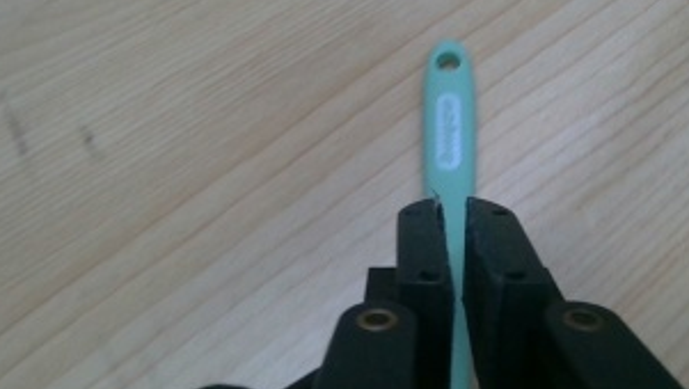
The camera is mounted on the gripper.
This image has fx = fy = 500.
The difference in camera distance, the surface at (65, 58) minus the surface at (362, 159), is 3.8 centimeters.
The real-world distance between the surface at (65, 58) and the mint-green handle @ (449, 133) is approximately 13.9 centimeters.
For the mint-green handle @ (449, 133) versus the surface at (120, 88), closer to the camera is the mint-green handle @ (449, 133).
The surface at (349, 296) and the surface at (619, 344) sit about 8.2 centimeters from each other.
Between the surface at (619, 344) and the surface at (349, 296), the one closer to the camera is the surface at (619, 344).
